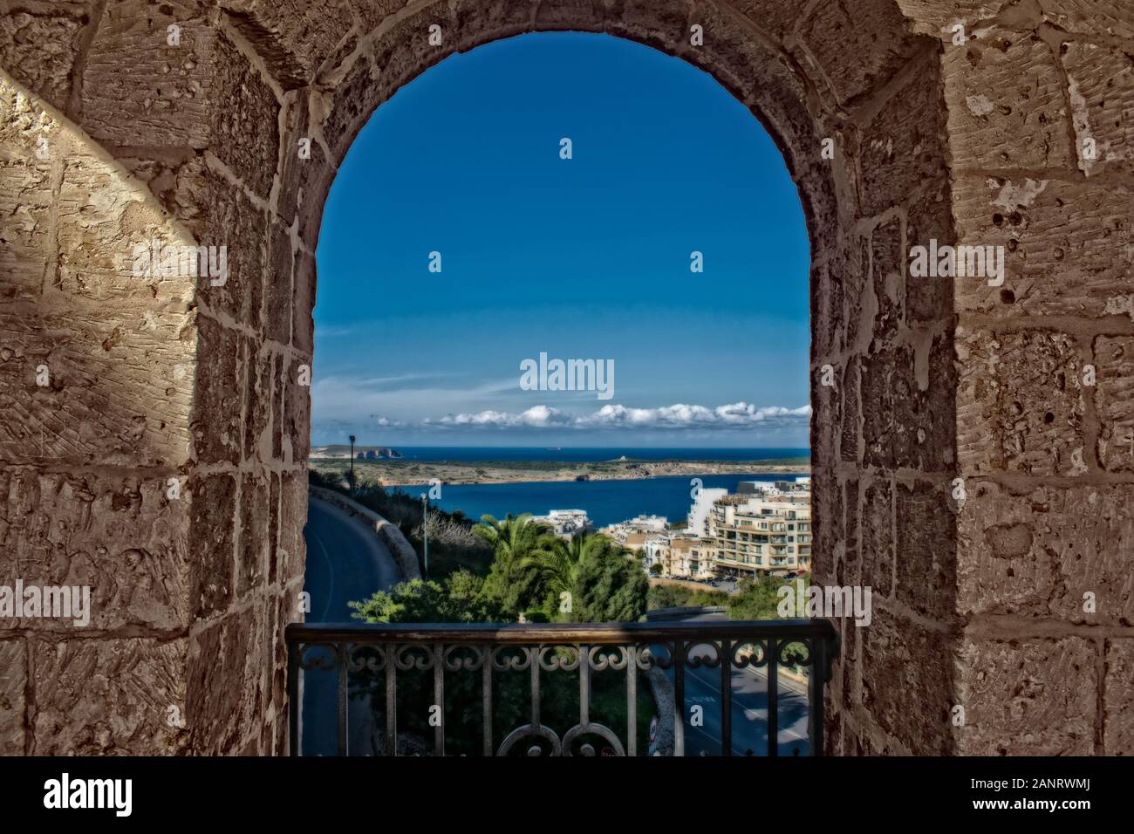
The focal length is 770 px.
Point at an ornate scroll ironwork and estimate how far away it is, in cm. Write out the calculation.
Pixel: (559, 656)
Endpoints: (291, 679), (827, 674)
Size in the image = √((827 - 291)² + (679 - 674)²) = 536 px
Real size ≈ 147.0 cm
Depth = focal length × real size / size in the image = 770 × 147.0 / 536 = 211.2 cm
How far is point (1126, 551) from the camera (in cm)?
197.7
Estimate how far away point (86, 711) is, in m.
1.960
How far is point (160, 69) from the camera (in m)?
1.979
